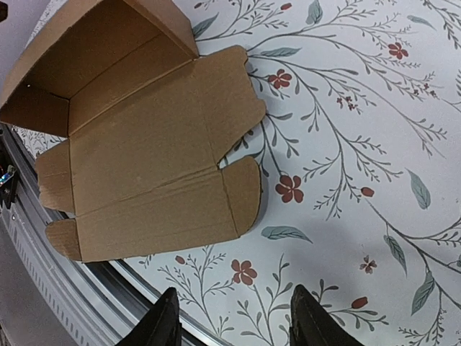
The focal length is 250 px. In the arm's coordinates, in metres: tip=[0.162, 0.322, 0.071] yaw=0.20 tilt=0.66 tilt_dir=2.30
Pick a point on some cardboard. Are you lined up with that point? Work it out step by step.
Cardboard: at (111, 78)
Where the gripper would land if lowered vertically: (268, 263)
Offset right in the image ≈ -0.150 m
Offset up in the image ≈ 0.163 m
Image right, in the arm's axes = (cos(yaw), sin(yaw)) = (cos(0.20), sin(0.20)) = (0.980, 0.199)
Image up, in the arm's axes = (-sin(yaw), cos(yaw)) = (-0.199, 0.980)
Move = offset right × image right + offset up × image up = -0.150 × (0.980, 0.199) + 0.163 × (-0.199, 0.980) = (-0.179, 0.130) m
Target = tip + move = (0.162, 0.322) + (-0.179, 0.130) = (-0.017, 0.452) m
Distance to move = √((-0.179)² + 0.130²) = 0.221 m
Lined up (within 0.02 m)? 0.221 ≥ 0.02, so no
